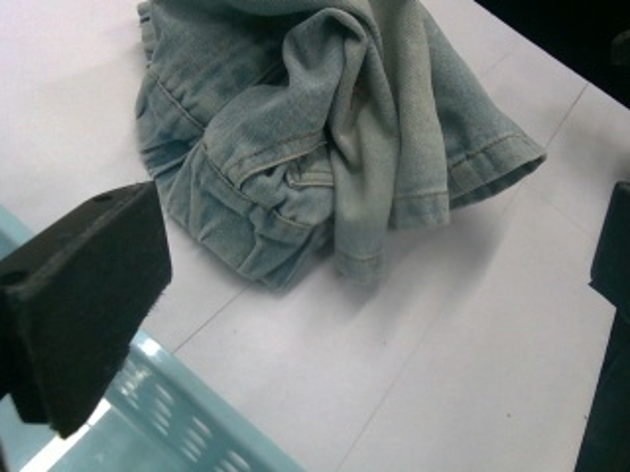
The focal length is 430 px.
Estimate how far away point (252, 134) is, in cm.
19.6
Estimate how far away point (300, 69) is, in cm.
20.0
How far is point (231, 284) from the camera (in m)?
0.22
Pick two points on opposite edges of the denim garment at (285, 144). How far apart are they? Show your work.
Physical size ≈ 22.2 cm
Edges: (142, 144), (536, 144)
Apparent size = 536 - 142 = 394 px
